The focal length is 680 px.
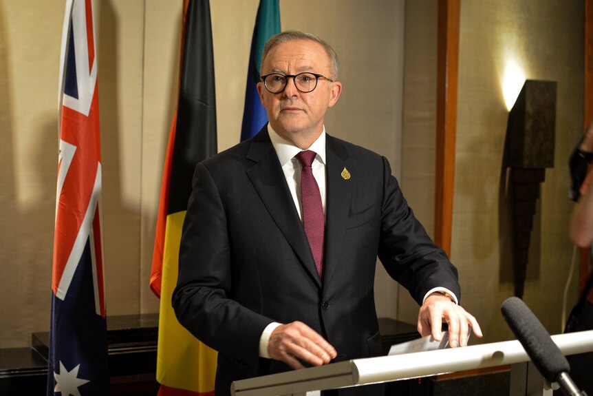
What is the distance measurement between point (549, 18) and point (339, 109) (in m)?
1.50

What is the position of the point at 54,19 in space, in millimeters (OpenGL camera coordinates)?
(-1185, 871, -3322)

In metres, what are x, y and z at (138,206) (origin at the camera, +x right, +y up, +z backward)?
(-0.84, -0.04, -3.60)

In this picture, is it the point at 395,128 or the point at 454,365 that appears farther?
the point at 395,128

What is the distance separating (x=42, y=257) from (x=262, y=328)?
2.11 metres

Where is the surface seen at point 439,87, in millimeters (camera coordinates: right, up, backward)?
(848, 655, -4020)

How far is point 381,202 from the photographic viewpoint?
2094 mm

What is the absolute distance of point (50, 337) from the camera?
8.93ft

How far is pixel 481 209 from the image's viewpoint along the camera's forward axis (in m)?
4.19

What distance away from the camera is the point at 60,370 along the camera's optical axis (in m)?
2.67

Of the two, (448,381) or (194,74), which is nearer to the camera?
(194,74)

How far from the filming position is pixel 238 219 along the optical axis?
193 cm

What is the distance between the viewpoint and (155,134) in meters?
3.61

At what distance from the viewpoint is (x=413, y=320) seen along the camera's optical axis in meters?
4.26

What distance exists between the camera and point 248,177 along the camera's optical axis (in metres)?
1.99

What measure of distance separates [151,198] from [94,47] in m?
1.04

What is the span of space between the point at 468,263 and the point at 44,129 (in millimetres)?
2543

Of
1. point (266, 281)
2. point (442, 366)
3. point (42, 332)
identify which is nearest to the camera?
point (442, 366)

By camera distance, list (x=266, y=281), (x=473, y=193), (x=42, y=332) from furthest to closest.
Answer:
(x=473, y=193), (x=42, y=332), (x=266, y=281)

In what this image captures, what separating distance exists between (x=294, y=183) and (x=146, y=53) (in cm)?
185

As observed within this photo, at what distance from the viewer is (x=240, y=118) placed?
3.83m

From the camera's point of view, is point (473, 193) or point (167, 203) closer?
point (167, 203)

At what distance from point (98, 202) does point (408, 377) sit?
75.9 inches
